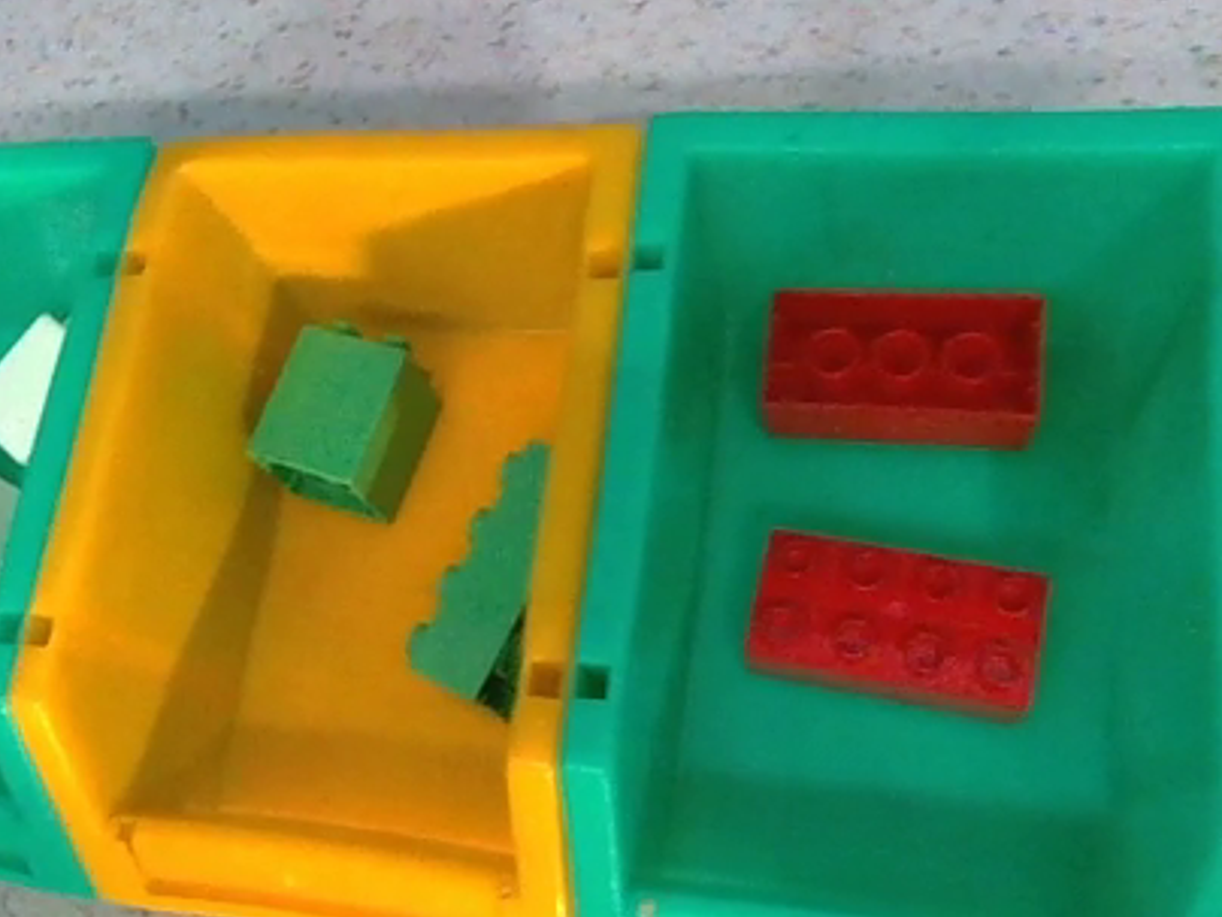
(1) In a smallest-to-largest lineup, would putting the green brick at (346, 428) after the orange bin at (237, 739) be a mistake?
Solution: yes
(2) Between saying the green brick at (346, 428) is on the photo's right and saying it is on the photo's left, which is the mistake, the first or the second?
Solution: the first
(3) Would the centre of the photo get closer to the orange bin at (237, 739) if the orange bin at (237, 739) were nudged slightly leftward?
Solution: no
